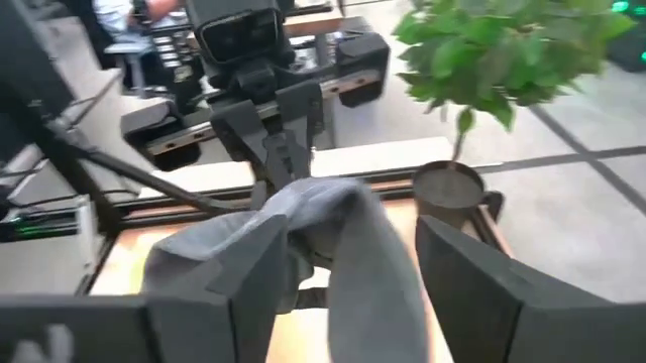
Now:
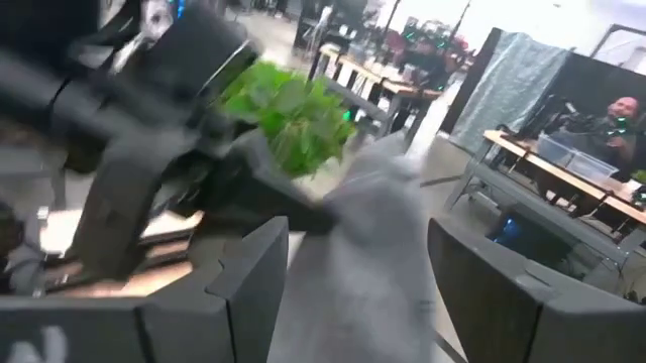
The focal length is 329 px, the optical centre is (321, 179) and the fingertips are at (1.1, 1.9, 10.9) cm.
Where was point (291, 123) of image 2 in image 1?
[517, 29]
